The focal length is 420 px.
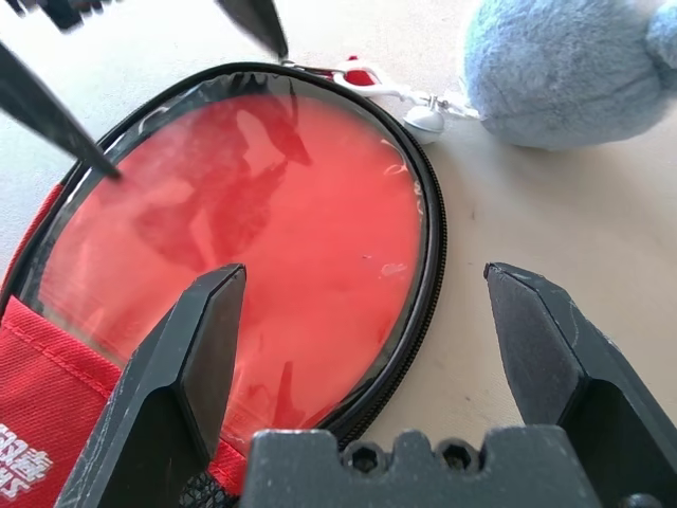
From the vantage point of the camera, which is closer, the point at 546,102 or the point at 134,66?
the point at 546,102

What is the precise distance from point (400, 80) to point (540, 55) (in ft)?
0.285

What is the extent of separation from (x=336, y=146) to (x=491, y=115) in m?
0.070

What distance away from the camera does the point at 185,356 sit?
0.079 m

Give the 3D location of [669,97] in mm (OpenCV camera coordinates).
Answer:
(112, -52, 137)

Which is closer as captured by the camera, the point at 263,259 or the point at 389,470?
the point at 389,470

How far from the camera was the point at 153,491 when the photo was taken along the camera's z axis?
6.9cm

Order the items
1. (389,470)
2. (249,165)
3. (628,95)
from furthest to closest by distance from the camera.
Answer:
(249,165) → (628,95) → (389,470)

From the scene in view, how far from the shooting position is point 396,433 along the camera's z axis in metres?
0.153

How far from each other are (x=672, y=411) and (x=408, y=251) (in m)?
0.112

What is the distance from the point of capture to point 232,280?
106 mm

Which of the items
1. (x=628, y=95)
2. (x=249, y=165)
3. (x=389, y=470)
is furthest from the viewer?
(x=249, y=165)

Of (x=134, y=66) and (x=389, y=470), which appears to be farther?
(x=134, y=66)

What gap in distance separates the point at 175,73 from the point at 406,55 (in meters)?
0.131

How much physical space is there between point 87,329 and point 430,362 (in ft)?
0.453

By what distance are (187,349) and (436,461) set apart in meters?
0.049

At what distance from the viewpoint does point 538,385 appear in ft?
0.292

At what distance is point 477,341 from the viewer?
16.5 cm

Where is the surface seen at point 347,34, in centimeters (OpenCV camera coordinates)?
(0.9, -12.7, 24.0)

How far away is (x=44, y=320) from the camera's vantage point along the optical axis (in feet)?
0.518

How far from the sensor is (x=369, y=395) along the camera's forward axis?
0.150 meters

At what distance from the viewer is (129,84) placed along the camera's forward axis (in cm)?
23.4

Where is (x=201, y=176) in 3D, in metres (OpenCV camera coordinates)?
(-0.062, -0.036, 0.196)
